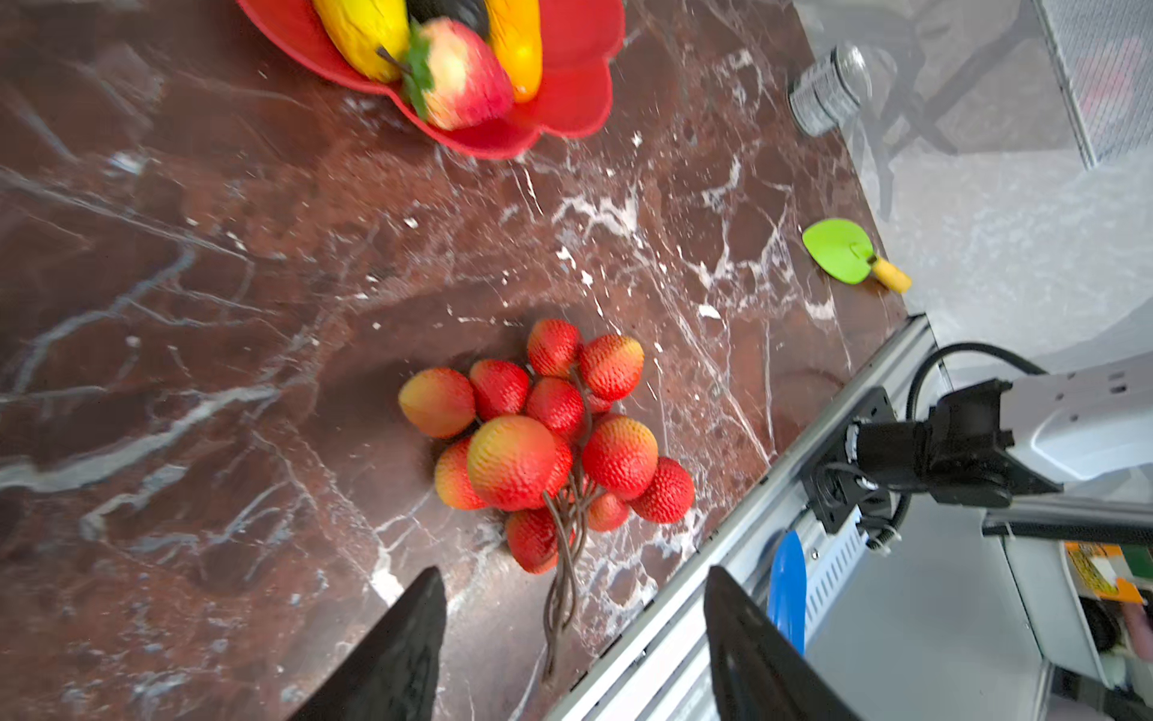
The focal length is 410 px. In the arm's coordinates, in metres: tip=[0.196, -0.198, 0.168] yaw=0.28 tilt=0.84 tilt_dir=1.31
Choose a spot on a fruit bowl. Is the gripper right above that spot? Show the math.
Fruit bowl: at (582, 26)
Where the gripper would land: (427, 514)
Offset right in the image ~ 0.080 m
Offset up in the image ~ 0.327 m
Image right, in the arm's axes = (cos(yaw), sin(yaw)) = (cos(0.28), sin(0.28)) = (0.961, 0.276)
Image up, in the arm's axes = (-sin(yaw), cos(yaw)) = (-0.276, 0.961)
Move = offset right * image right + offset up * image up = 0.080 * (0.961, 0.276) + 0.327 * (-0.276, 0.961) = (-0.013, 0.336) m
Target = tip + move = (0.196, -0.198) + (-0.013, 0.336) = (0.183, 0.138) m
Length of the move = sqrt((-0.013)**2 + 0.336**2) = 0.336 m
Lined up (within 0.02 m)? 0.336 >= 0.02, so no
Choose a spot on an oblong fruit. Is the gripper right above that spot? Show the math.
Oblong fruit: at (514, 446)
Where the gripper would land: (427, 514)
Offset right in the image ~ 0.013 m
Offset up in the image ~ 0.033 m
Image right, in the arm's axes = (cos(yaw), sin(yaw)) = (cos(0.28), sin(0.28)) = (0.961, 0.276)
Image up, in the arm's axes = (-sin(yaw), cos(yaw)) = (-0.276, 0.961)
Move = offset right * image right + offset up * image up = 0.013 * (0.961, 0.276) + 0.033 * (-0.276, 0.961) = (0.003, 0.035) m
Target = tip + move = (0.196, -0.198) + (0.003, 0.035) = (0.199, -0.163) m
Length of the move = sqrt(0.003**2 + 0.035**2) = 0.035 m
Lined up (within 0.02 m)? 0.035 >= 0.02, so no
